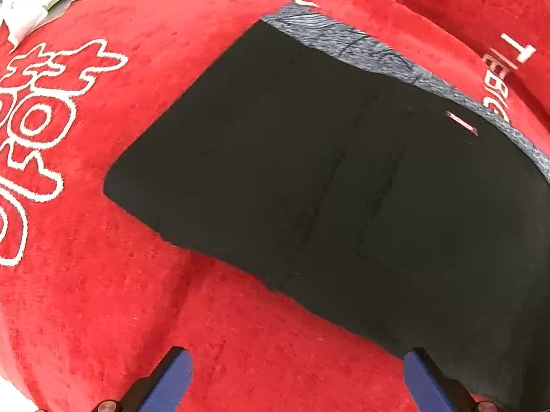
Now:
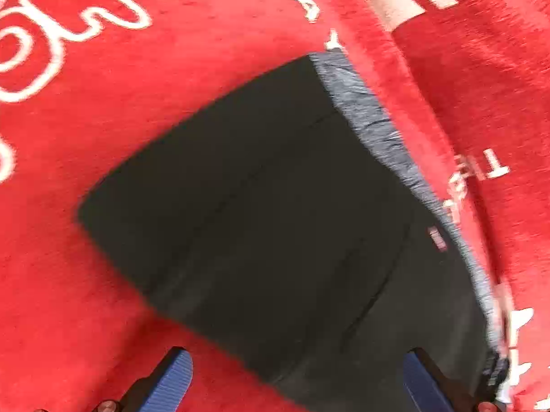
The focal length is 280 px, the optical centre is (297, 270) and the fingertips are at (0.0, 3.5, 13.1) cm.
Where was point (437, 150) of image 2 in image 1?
[454, 55]
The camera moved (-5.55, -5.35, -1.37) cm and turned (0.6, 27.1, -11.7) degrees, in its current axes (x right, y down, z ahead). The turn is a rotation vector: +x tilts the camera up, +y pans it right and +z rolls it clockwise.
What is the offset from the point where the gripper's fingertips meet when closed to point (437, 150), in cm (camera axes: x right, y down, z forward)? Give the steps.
Same point in image 1: (454, 55)
Lens distortion: too large to triangulate
Depth ≈ 24.1 cm
Right of the camera ≈ 14.3 cm
Down from the camera ≈ -12.2 cm
Offset = (right, down, depth) − fingertips = (14.3, -12.2, 24.1) − (0.0, 3.5, 13.1) = (14.3, -15.7, 11.0) cm
Would closing now pinch that exact spot? no
